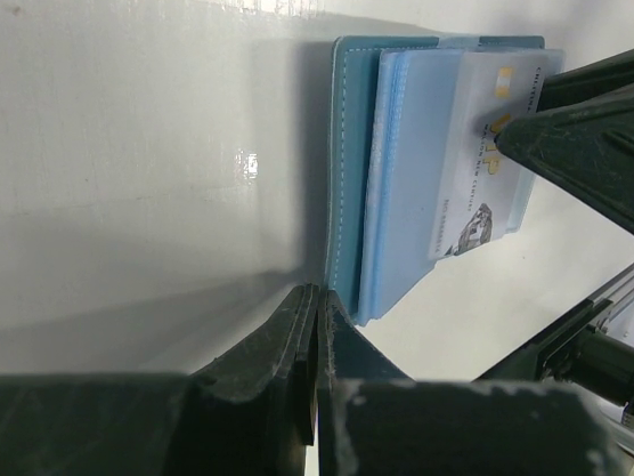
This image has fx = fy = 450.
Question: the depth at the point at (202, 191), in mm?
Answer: approximately 126 mm

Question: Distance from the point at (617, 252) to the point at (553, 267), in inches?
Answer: approximately 7.8 in

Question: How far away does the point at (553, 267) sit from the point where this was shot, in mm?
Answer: approximately 351 mm

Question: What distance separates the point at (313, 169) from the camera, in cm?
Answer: approximately 15.0 cm

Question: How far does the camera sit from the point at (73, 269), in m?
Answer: approximately 0.111 m

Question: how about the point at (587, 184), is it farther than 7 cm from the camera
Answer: yes

